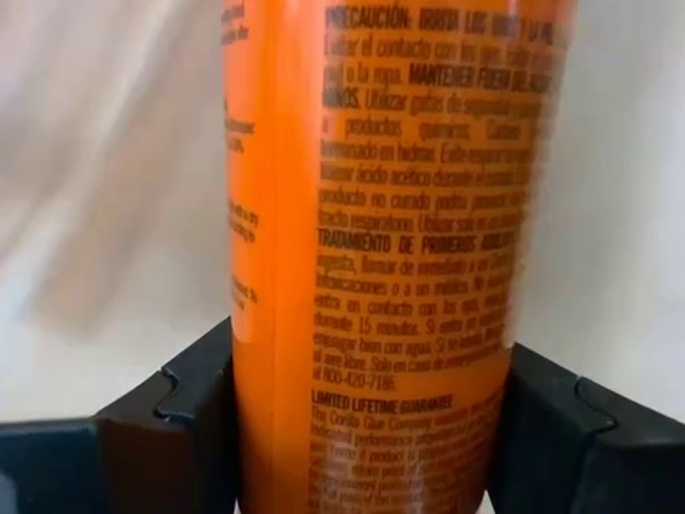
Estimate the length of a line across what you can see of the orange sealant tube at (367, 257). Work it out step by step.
Physical size ≈ 4.1 cm
Edges: (233, 257), (517, 257)
Size in the image = 517 − 233 = 284 px
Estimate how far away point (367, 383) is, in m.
0.062
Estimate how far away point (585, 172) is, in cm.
11.1
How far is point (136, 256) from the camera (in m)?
0.112
